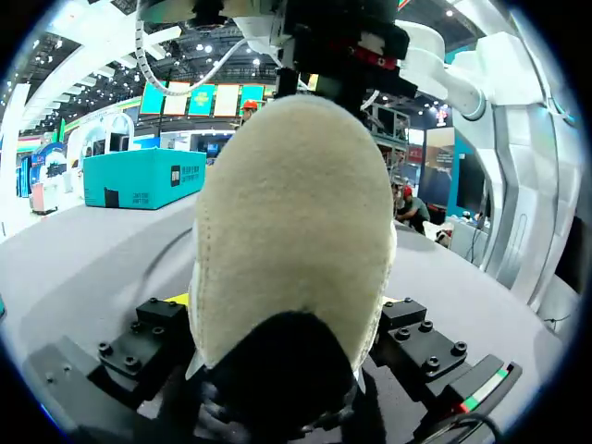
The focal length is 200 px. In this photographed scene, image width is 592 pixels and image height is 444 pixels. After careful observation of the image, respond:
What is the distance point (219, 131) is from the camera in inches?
165.73

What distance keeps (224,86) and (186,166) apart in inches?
201.88

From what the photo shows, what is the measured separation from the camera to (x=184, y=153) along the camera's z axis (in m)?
0.480

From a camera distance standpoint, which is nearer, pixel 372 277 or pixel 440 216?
pixel 372 277

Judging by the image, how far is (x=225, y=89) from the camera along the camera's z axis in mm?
4088

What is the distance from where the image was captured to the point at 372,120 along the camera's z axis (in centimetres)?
208.8

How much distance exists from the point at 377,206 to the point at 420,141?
464.2 centimetres

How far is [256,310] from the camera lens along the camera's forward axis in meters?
0.057

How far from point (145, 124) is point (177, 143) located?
4.556ft

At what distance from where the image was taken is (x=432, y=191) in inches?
122.12

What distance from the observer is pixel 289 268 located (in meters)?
0.058

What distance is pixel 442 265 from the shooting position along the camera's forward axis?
231 mm

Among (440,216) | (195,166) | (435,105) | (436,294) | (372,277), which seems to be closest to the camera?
(372,277)

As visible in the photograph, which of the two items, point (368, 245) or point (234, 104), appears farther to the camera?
point (234, 104)

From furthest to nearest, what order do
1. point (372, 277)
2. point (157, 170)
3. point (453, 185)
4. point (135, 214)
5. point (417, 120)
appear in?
1. point (417, 120)
2. point (453, 185)
3. point (157, 170)
4. point (135, 214)
5. point (372, 277)

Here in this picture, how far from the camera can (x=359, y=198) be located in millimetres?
63

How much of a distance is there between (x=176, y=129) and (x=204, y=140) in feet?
3.298

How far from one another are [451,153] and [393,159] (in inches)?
67.01

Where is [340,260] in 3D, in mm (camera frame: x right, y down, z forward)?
(16, 12, 60)

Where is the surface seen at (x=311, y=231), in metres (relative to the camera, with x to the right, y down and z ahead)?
(0.006, 0.003, 0.059)

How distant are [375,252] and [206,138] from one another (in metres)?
5.030

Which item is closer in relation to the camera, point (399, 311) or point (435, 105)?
point (399, 311)

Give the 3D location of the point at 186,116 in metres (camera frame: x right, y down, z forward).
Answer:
(-2.731, -2.773, 4.078)
